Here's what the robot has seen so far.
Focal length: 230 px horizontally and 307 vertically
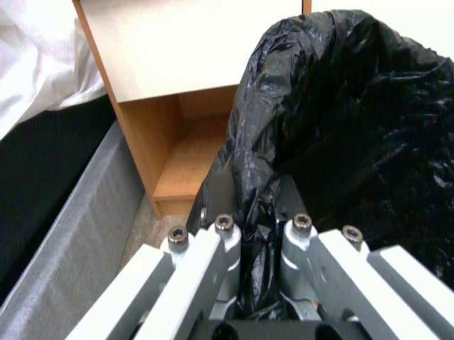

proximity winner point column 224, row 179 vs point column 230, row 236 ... point column 230, row 236
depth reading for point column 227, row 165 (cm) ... 13
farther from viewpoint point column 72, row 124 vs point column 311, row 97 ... point column 72, row 124
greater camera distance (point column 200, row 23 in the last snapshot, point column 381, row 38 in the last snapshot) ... point column 200, row 23 in the last snapshot
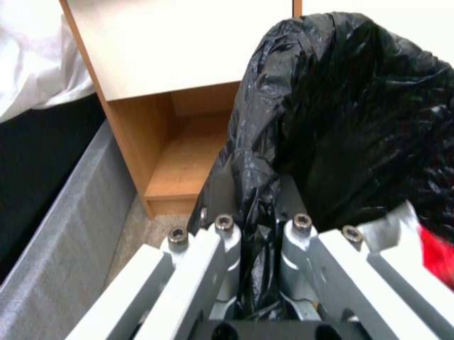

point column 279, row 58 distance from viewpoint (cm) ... 14
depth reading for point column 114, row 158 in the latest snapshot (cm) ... 59
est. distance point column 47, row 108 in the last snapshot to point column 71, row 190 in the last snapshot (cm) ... 13
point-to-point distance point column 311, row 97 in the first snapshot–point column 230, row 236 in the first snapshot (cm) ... 10
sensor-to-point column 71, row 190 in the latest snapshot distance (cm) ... 47
